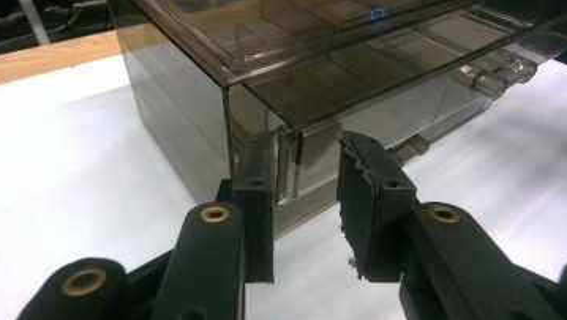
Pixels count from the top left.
Operator: the point at (139, 35) vs the point at (229, 73), which is further away
Robot: The point at (139, 35)
Operator: How far is the point at (539, 178) away from the point at (229, 73)?
Robot: 23.3 cm
Operator: What's the range from the camera to the point at (48, 177)?
Robot: 20.3 cm
Operator: depth of the point at (495, 177)
Robot: 22.7 cm
Operator: Compute the norm of the vector from the point at (48, 177) to the point at (495, 177).
Robot: 28.2 cm
Operator: What's the camera depth reading for the point at (131, 109)?
Robot: 25.2 cm
Operator: the depth at the point at (479, 134)?
Robot: 25.7 cm
